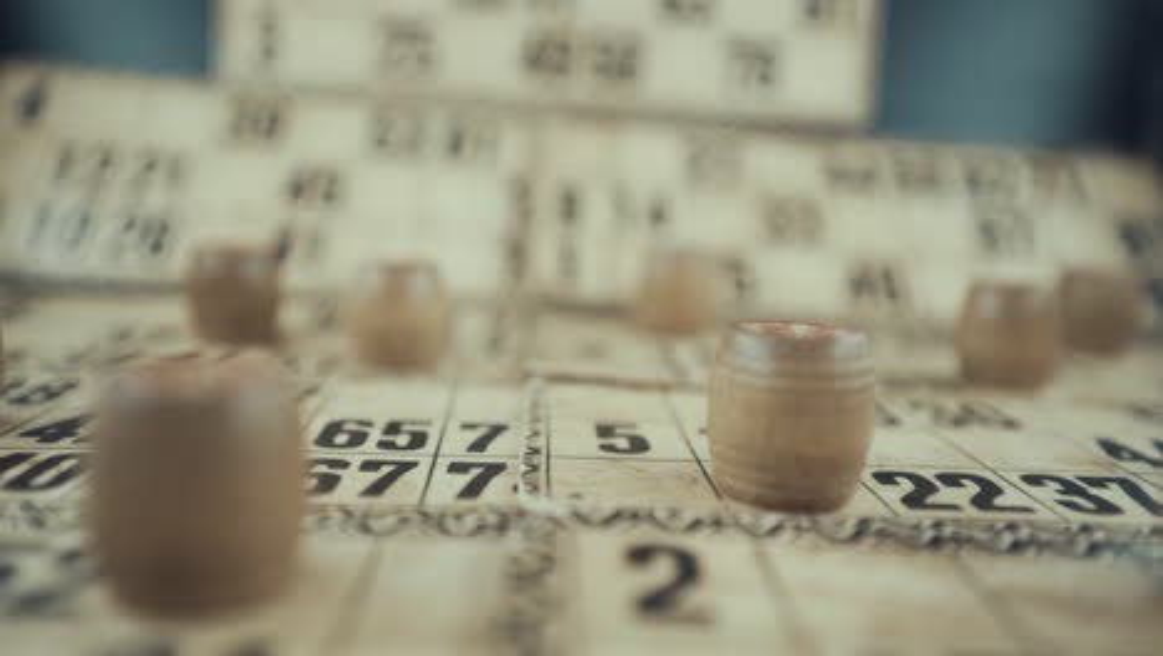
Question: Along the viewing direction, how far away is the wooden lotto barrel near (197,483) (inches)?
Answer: 5.1 inches

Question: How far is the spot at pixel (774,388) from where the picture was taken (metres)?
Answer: 0.154 metres

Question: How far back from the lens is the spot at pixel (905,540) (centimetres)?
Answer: 15.4 centimetres

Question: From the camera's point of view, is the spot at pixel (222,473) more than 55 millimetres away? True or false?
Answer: true

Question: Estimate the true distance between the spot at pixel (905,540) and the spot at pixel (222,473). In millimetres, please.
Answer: 78 millimetres

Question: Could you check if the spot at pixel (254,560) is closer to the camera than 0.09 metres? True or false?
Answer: false

